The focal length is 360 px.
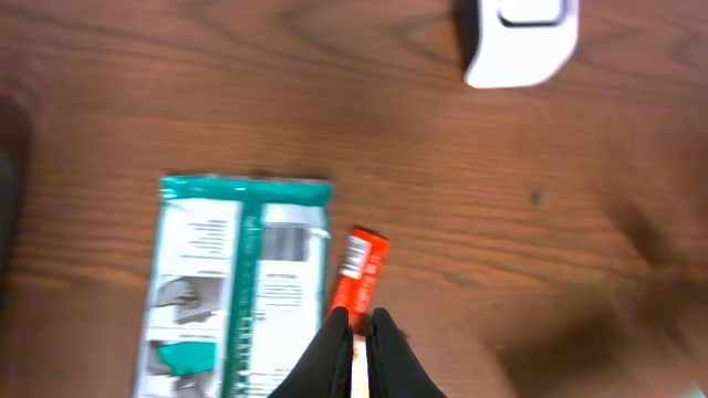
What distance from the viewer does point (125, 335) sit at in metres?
0.275

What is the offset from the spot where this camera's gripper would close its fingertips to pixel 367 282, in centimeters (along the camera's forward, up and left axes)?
(20.5, -3.6, -1.0)

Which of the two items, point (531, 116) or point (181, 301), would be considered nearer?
point (181, 301)

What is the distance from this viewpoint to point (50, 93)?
0.981ft

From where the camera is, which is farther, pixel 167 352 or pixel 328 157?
pixel 328 157

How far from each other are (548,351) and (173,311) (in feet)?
1.050

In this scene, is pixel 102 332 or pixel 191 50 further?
pixel 191 50

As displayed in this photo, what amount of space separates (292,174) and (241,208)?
0.177 feet

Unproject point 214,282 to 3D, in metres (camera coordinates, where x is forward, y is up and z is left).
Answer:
(0.274, -0.064, 0.109)

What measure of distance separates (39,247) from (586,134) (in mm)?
506

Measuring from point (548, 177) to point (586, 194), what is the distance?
0.044m

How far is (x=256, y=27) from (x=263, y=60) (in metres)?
0.035

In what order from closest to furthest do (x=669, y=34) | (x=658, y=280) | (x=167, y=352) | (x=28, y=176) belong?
(x=167, y=352) < (x=28, y=176) < (x=658, y=280) < (x=669, y=34)

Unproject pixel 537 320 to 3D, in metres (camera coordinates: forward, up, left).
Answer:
(0.326, -0.110, -0.165)

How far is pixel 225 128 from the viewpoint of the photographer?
316mm

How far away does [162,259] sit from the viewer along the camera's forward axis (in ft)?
0.904

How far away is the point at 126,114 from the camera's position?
305 millimetres

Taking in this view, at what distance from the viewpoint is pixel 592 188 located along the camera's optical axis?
1.180ft

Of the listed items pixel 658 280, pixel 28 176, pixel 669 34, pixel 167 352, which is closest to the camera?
pixel 167 352

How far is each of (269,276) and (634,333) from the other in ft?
1.129

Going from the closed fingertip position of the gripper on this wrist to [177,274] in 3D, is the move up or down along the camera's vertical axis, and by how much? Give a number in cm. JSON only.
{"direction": "down", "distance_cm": 2.4}

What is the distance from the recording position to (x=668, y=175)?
376mm

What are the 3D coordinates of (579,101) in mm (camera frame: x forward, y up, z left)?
(376, 104, -235)

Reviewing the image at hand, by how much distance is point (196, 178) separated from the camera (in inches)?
11.59

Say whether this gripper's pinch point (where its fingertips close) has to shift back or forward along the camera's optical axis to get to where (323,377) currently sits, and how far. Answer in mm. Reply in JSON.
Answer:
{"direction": "back", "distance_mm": 30}

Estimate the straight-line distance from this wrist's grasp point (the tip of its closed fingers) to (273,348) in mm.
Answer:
201

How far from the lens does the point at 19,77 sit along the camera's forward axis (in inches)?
11.72
